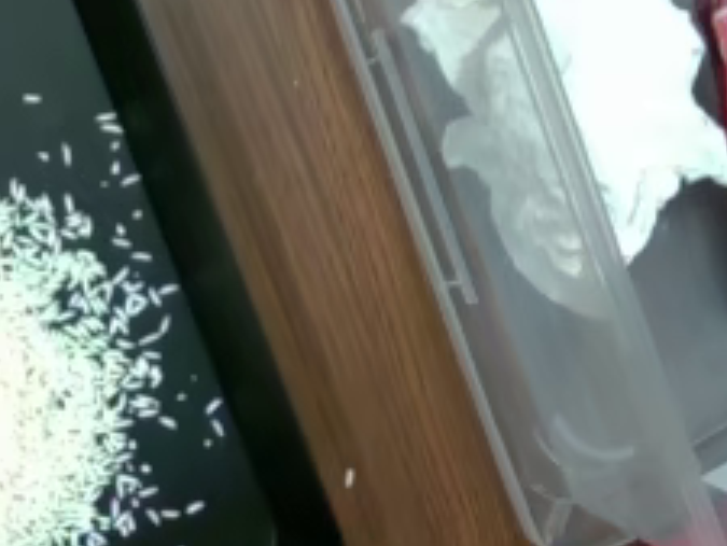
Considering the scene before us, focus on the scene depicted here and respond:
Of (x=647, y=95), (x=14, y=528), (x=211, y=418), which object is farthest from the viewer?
(x=647, y=95)

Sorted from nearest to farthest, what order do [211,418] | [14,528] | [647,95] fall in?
[14,528], [211,418], [647,95]

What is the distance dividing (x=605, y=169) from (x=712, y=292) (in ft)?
0.307

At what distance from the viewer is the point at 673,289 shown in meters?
0.426

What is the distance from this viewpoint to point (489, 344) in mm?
393

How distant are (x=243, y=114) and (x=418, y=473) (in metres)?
0.143

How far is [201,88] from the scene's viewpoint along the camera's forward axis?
13.89 inches

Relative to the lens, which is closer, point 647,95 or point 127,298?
point 127,298

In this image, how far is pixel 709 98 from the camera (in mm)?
415

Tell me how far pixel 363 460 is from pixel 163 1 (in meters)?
0.174

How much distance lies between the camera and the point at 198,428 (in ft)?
1.153

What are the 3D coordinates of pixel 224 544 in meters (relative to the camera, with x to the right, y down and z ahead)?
(-0.047, 0.092, 0.356)

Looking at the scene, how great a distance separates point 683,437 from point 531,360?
3.86 inches

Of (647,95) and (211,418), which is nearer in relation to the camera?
(211,418)

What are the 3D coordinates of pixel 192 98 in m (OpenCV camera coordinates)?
(-0.058, -0.059, 0.352)

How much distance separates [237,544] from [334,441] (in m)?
0.049

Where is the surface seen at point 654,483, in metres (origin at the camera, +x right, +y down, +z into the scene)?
(0.086, 0.062, 0.317)

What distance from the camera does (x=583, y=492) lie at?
0.402 metres

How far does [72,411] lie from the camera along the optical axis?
33.4 cm

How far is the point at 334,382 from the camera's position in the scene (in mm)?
372

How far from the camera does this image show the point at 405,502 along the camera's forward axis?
0.383 m

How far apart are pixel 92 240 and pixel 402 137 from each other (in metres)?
0.118

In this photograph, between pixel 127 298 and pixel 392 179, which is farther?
pixel 392 179
